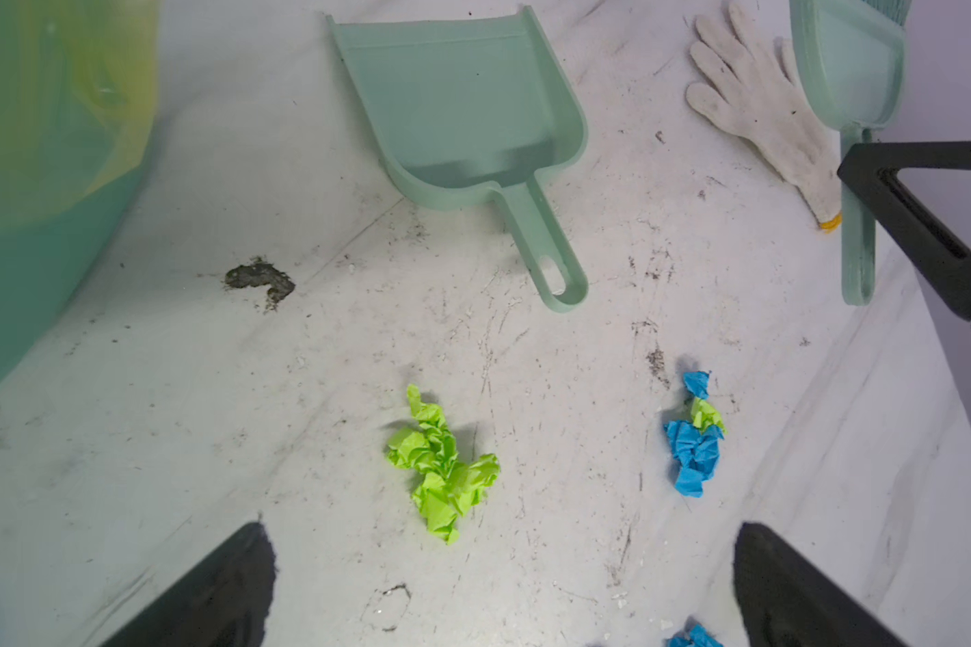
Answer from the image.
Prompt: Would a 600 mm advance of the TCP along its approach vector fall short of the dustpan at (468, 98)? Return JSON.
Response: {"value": false}

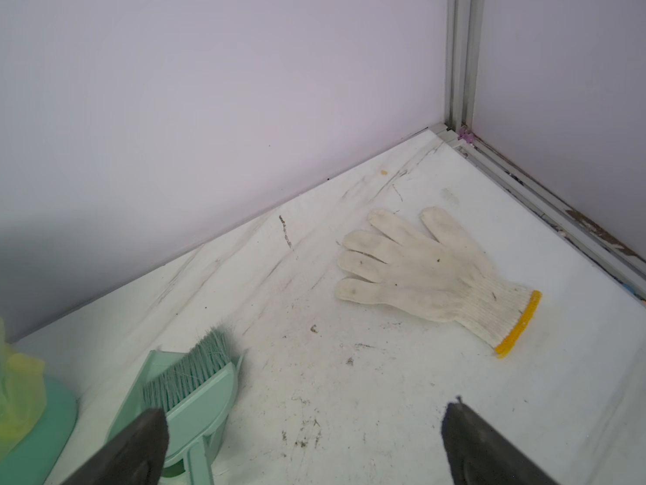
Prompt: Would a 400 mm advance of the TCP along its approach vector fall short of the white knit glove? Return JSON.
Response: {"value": false}

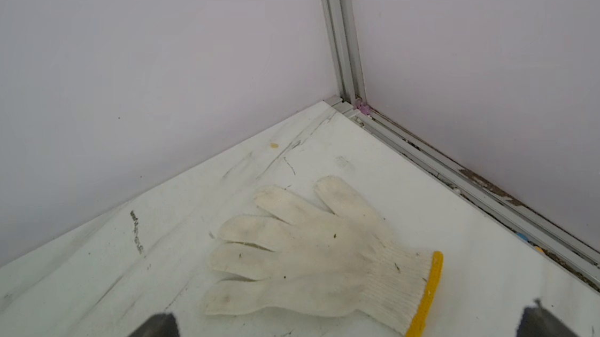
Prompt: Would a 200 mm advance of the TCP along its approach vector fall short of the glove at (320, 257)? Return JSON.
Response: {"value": false}

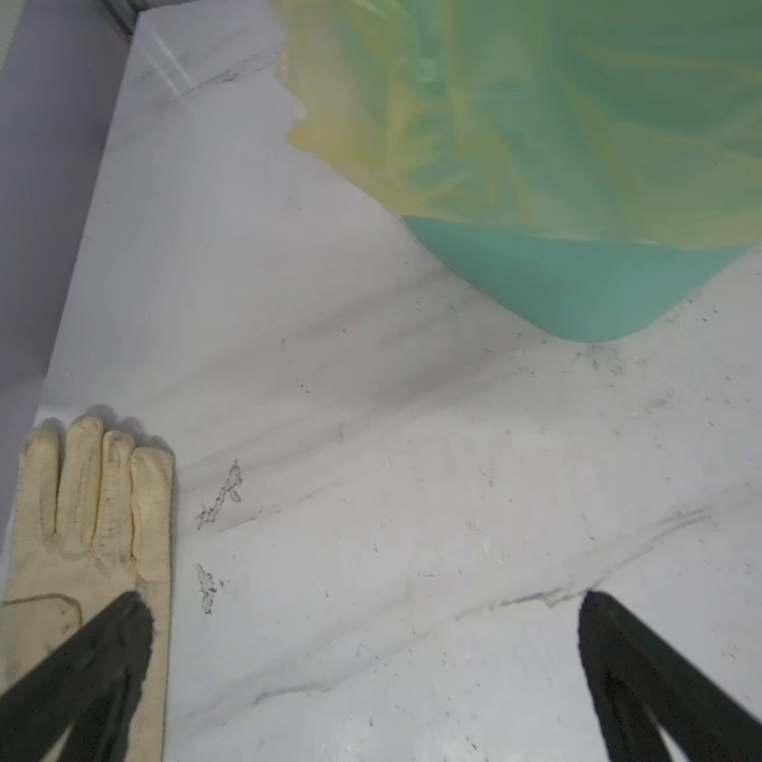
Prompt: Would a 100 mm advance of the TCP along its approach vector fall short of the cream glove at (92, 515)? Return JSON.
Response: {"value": true}

